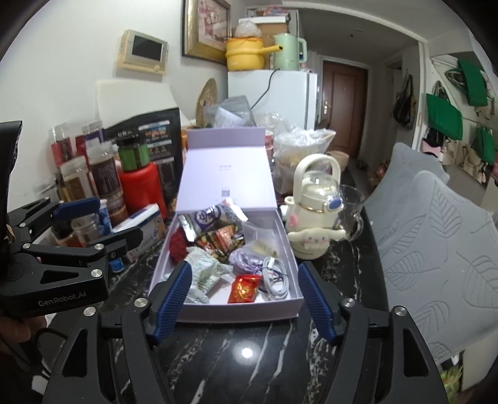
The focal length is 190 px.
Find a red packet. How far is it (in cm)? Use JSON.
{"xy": [244, 287], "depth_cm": 28.0}
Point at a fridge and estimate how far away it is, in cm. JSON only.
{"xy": [270, 93], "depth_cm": 90.1}
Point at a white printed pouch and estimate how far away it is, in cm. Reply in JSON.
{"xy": [207, 273], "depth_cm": 28.5}
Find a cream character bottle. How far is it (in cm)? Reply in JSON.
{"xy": [316, 217], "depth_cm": 30.0}
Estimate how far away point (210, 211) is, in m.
0.36
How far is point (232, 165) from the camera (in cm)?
48.2
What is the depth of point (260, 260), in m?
0.32
